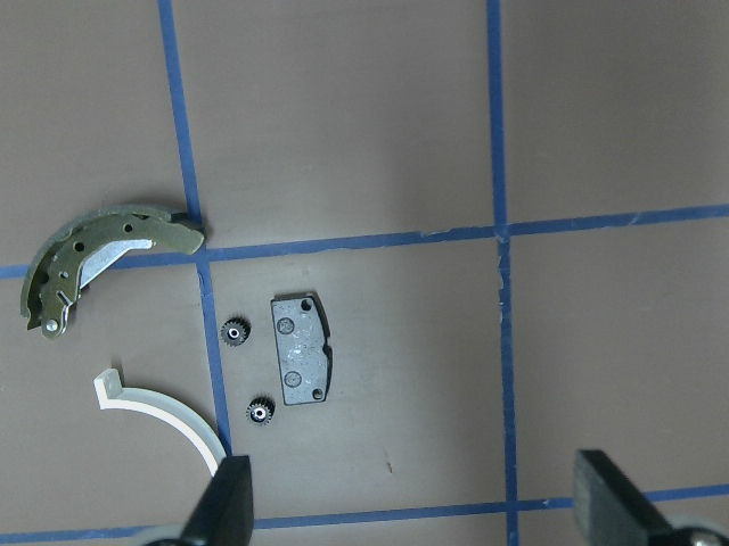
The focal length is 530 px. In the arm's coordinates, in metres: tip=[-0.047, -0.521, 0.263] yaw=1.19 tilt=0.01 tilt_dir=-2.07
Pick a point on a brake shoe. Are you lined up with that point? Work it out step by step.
Brake shoe: at (96, 256)
Spot straight below the gripper: (389, 308)
Offset right in the image ≈ -0.224 m
Offset up in the image ≈ 0.049 m
Image right, in the arm's axes = (cos(yaw), sin(yaw)) = (cos(1.19), sin(1.19)) = (0.372, 0.928)
Image up, in the arm's axes = (-sin(yaw), cos(yaw)) = (-0.928, 0.372)
Move = offset right × image right + offset up × image up = -0.224 × (0.372, 0.928) + 0.049 × (-0.928, 0.372) = (-0.129, -0.190) m
New position = tip + move = (-0.047, -0.521) + (-0.129, -0.190) = (-0.176, -0.711) m
Length of the move = √((-0.129)² + (-0.190)²) = 0.230 m
Lined up (within 0.02 m)? 0.230 ≥ 0.02, so no
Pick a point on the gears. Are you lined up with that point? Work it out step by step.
Gears: at (235, 332)
Spot straight below the gripper: (389, 308)
Offset right in the image ≈ -0.124 m
Offset up in the image ≈ -0.016 m
Image right, in the arm's axes = (cos(yaw), sin(yaw)) = (cos(1.19), sin(1.19)) = (0.372, 0.928)
Image up, in the arm's axes = (-sin(yaw), cos(yaw)) = (-0.928, 0.372)
Move = offset right × image right + offset up × image up = -0.124 × (0.372, 0.928) + (-0.016) × (-0.928, 0.372) = (-0.031, -0.121) m
New position = tip + move = (-0.047, -0.521) + (-0.031, -0.121) = (-0.078, -0.642) m
Length of the move = √((-0.031)² + (-0.121)²) = 0.125 m
Lined up (within 0.02 m)? 0.125 ≥ 0.02, so no
